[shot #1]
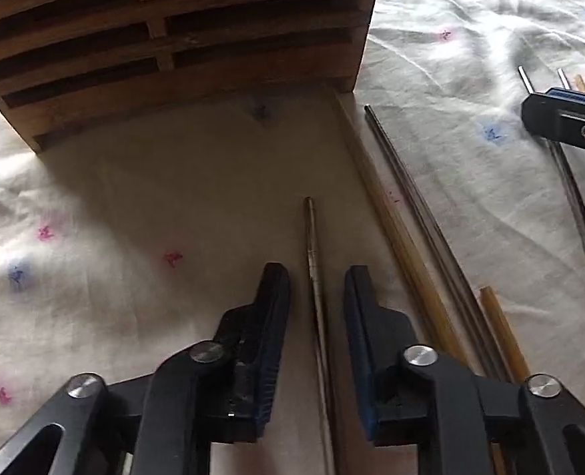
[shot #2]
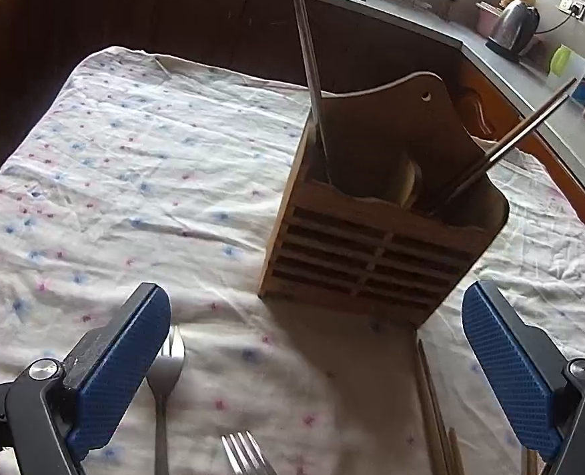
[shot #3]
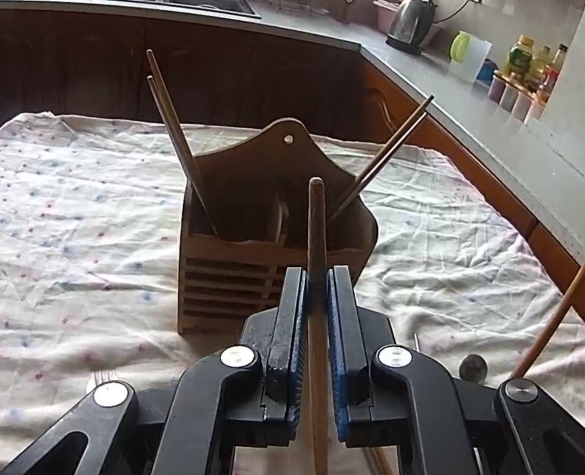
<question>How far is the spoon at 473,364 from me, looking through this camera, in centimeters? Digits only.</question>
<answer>37.9</answer>
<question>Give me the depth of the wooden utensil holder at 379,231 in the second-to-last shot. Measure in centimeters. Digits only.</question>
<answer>26.4</answer>
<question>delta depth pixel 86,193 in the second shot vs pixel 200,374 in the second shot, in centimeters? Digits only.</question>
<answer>7.6</answer>
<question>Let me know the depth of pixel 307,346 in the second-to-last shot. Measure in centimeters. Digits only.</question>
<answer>29.9</answer>
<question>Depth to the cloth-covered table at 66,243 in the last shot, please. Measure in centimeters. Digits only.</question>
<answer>38.7</answer>
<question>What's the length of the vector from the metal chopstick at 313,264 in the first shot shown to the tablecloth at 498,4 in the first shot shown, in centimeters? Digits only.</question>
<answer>19.0</answer>
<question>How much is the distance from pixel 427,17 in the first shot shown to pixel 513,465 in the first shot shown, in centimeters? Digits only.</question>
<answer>19.9</answer>
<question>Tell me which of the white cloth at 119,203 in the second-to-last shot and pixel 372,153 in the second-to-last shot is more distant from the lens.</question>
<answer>white cloth at 119,203 in the second-to-last shot</answer>
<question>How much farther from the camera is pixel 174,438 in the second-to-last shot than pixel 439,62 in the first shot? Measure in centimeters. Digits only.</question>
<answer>5.5</answer>
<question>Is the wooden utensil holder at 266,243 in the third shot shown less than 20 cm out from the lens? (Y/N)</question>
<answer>N</answer>
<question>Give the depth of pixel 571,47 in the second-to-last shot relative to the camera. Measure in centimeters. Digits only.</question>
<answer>125.4</answer>
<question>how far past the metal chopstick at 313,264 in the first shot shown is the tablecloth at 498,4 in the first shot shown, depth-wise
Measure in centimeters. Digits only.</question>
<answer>5.8</answer>
